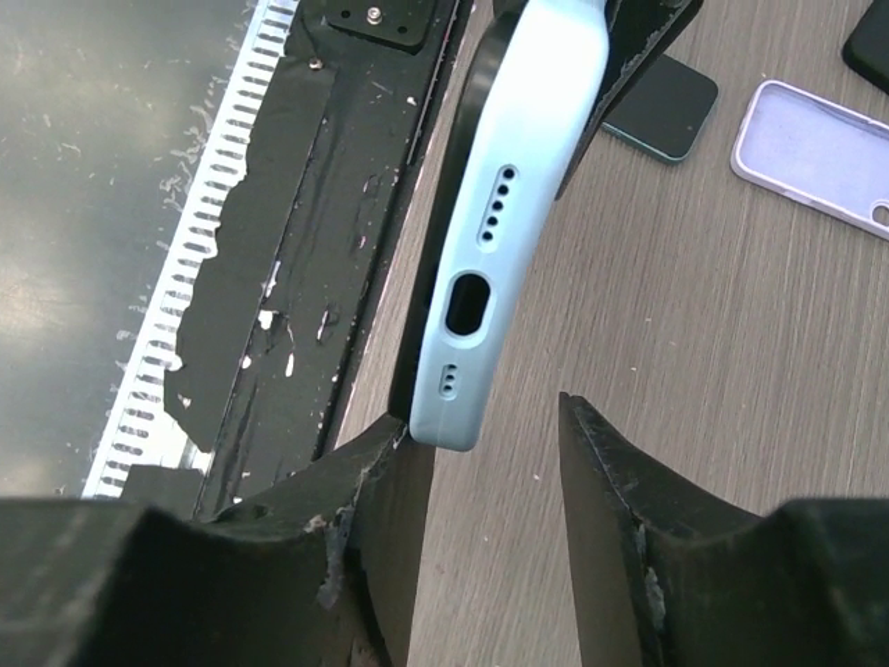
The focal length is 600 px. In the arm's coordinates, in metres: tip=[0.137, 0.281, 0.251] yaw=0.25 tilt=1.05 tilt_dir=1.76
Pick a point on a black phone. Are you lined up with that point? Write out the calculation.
Black phone: pixel (657, 117)
Going straight down, the gripper lands at: (466, 423)
Error right in the picture ~ 0.129 m
Error up in the picture ~ 0.210 m
Picture right, in the arm's axes = (cos(yaw), sin(yaw)) = (cos(0.25), sin(0.25)) = (0.969, 0.247)
Picture up, in the arm's axes = (-sin(yaw), cos(yaw)) = (-0.247, 0.969)
Move = error right * picture right + error up * picture up = 0.129 * (0.969, 0.247) + 0.210 * (-0.247, 0.969) = (0.073, 0.235) m
Goal = tip + move = (0.137, 0.281) + (0.073, 0.235) = (0.210, 0.516) m
Length of the move = sqrt(0.073**2 + 0.235**2) = 0.246 m
Lined up (within 0.02 m)? 0.246 >= 0.02, so no
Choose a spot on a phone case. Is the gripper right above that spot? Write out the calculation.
Phone case: pixel (825, 156)
Going straight down, the gripper lands at: (466, 423)
Error right in the picture ~ 0.254 m
Error up in the picture ~ 0.189 m
Picture right, in the arm's axes = (cos(yaw), sin(yaw)) = (cos(0.25), sin(0.25)) = (0.969, 0.247)
Picture up, in the arm's axes = (-sin(yaw), cos(yaw)) = (-0.247, 0.969)
Move = error right * picture right + error up * picture up = 0.254 * (0.969, 0.247) + 0.189 * (-0.247, 0.969) = (0.199, 0.246) m
Goal = tip + move = (0.137, 0.281) + (0.199, 0.246) = (0.336, 0.527) m
Length of the move = sqrt(0.199**2 + 0.246**2) = 0.316 m
Lined up (within 0.02 m)? 0.316 >= 0.02, so no
